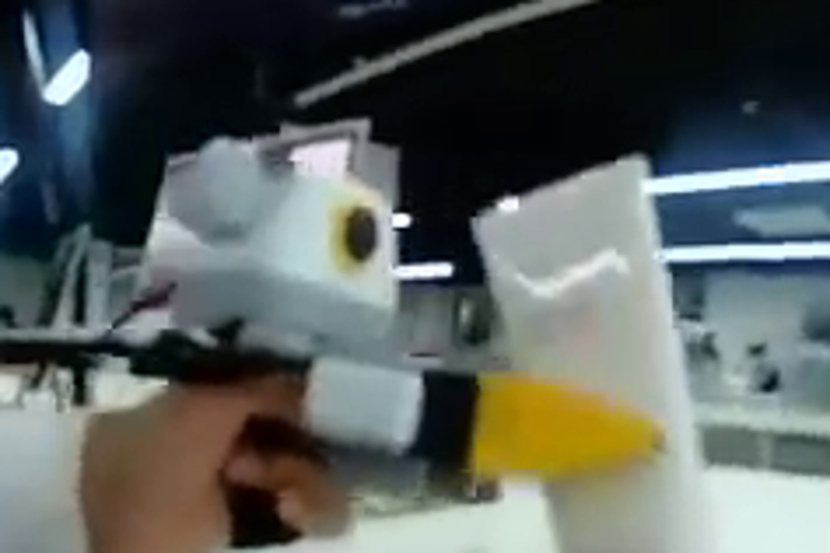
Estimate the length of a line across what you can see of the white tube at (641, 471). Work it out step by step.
Physical span ≈ 4.2 cm
Endpoints: (549, 488), (697, 461)
Apparent span = sqrt((697 - 549)^2 + (488 - 461)^2) = 150 px
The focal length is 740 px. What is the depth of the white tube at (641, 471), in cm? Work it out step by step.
Depth = focal length * physical span / apparent span = 740 * 4.2 / 150 = 20.7 cm
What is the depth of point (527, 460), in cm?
19.3
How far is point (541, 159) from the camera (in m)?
5.138
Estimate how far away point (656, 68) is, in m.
3.892
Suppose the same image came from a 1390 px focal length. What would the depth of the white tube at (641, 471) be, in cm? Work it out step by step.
Depth = focal length * physical span / apparent span = 1390 * 4.2 / 150 = 38.9 cm
